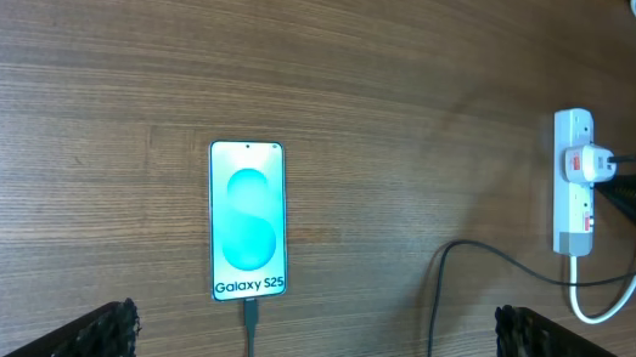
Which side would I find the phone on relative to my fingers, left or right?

left

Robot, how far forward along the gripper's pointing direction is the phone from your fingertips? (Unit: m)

0.246

